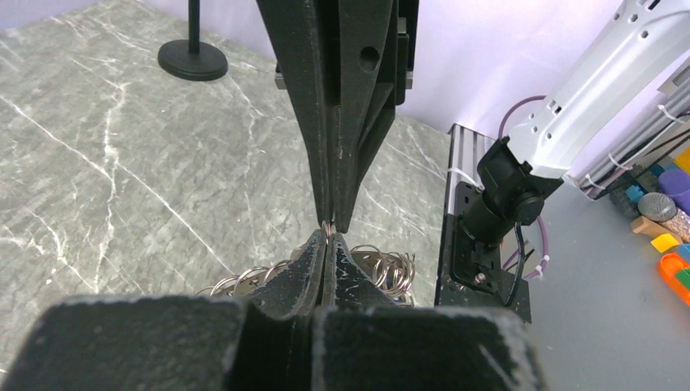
The point at column 55, row 149 appears at a camera distance of 40 cm.
Measured in 3D, the distance from the point at column 617, row 376 to the point at column 55, row 149 is 72 cm.
From the camera's viewpoint, the farther of the point at column 617, row 376 and the point at column 632, row 177 is the point at column 632, row 177.
As the crow flies, the point at column 140, row 48 to the point at column 632, row 177 is 94 cm.
Of the point at column 89, row 105 and the point at column 140, row 48, the camera is closer to the point at column 89, row 105.
Seen from the camera, the point at column 38, row 230 lies at a depth of 34 cm.
The point at column 550, row 76 lies at a distance from the point at column 38, row 230 of about 77 cm.
